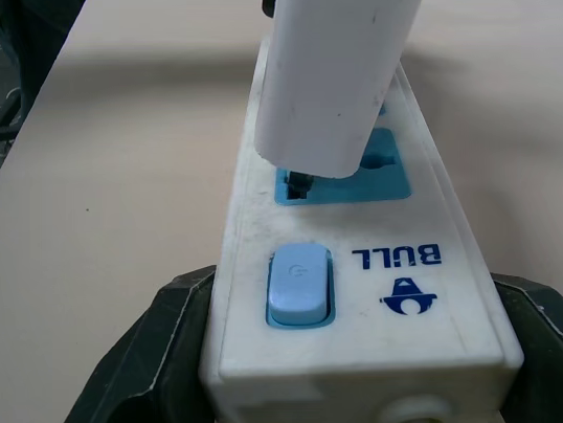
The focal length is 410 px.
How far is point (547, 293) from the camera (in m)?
0.072
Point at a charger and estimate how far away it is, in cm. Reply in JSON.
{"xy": [336, 69], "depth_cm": 6.9}
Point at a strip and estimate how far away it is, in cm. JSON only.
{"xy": [362, 326], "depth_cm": 7.2}
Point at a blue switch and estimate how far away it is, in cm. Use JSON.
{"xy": [300, 287], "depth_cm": 7.4}
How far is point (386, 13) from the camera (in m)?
0.062
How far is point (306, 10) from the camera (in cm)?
6.2
